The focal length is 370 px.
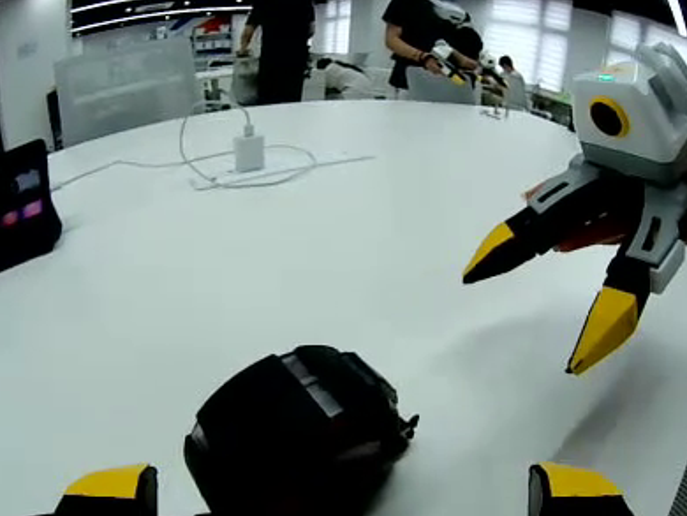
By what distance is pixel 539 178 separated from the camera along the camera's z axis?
2.112 feet

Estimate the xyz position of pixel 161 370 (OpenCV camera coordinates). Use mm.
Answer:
(-121, 72, 218)

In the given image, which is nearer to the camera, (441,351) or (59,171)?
(441,351)

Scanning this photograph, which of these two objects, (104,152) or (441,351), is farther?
(104,152)

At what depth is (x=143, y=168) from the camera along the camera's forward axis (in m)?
0.575

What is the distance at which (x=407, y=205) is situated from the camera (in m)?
0.459

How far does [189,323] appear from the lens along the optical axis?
0.259 meters

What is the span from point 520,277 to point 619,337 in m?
0.198

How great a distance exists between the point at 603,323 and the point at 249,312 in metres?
0.234

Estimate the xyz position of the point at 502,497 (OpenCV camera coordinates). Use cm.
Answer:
(8.4, 12.4, 15.4)

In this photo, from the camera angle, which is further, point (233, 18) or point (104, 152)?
point (233, 18)

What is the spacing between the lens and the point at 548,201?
204 millimetres

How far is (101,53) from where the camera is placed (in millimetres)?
798

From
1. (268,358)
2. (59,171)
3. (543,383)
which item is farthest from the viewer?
(59,171)

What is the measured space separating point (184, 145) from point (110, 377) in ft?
1.967

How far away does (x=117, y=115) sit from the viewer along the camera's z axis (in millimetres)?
888

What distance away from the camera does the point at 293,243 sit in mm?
364

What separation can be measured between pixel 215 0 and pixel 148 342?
282.98 inches

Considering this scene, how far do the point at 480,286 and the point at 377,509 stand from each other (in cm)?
22.1

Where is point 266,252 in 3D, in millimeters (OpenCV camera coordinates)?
(-72, -6, 346)

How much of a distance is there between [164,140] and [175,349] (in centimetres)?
67.4

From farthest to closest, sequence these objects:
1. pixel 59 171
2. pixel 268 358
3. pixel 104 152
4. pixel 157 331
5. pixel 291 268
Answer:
pixel 104 152 → pixel 59 171 → pixel 291 268 → pixel 157 331 → pixel 268 358

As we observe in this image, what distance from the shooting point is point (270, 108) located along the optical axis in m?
1.061
